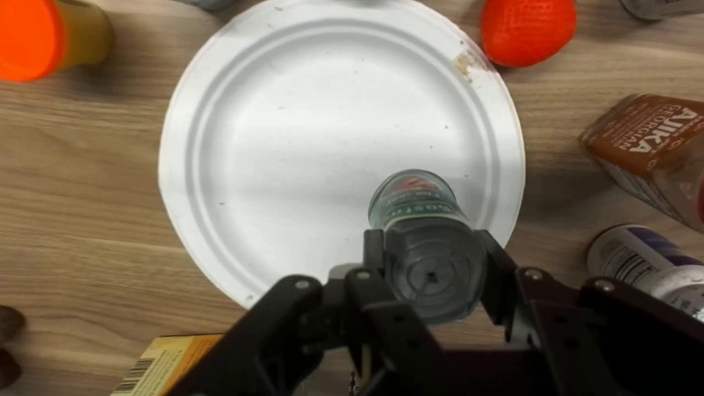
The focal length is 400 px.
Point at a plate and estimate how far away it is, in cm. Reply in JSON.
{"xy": [308, 132], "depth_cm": 25.2}
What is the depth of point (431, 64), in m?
0.224
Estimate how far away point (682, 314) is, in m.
0.106
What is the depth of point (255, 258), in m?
0.283
